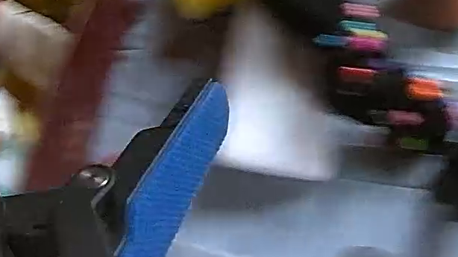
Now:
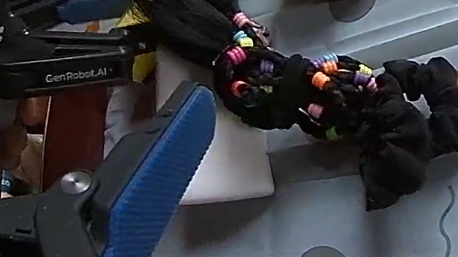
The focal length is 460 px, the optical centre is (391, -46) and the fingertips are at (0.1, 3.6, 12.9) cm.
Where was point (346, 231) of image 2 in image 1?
[396, 237]
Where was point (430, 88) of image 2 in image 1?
out of view
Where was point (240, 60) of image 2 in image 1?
[365, 49]
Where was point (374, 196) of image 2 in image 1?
[434, 212]
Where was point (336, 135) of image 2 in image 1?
[420, 146]
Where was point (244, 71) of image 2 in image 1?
[357, 60]
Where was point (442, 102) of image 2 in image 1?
out of view
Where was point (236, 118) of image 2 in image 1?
[320, 99]
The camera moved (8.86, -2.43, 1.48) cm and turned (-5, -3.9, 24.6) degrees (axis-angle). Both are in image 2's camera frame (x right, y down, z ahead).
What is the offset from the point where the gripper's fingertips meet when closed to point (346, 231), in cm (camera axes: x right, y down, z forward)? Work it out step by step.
In image 1: (396, 237)
Lens distortion: too large to triangulate
Depth by eye ≈ 18.0 cm
Right of the camera ≈ -2.0 cm
Down from the camera ≈ 12.5 cm
From the fingertips = (right, down, depth) − fingertips = (-2.0, 12.5, 18.0) − (0.1, 3.6, 12.9) = (-2.1, 8.9, 5.1) cm
If I closed now, would that point be between the fingertips? no
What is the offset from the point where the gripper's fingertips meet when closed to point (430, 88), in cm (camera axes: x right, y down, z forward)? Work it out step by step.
In image 1: out of view, so can't triangulate
Depth by eye ≈ 18.9 cm
Right of the camera ≈ 1.7 cm
Down from the camera ≈ 5.7 cm
From the fingertips = (right, down, depth) − fingertips = (1.7, 5.7, 18.9) − (0.1, 3.6, 12.9) = (1.6, 2.1, 6.0) cm
If I closed now, would that point be between the fingertips? no
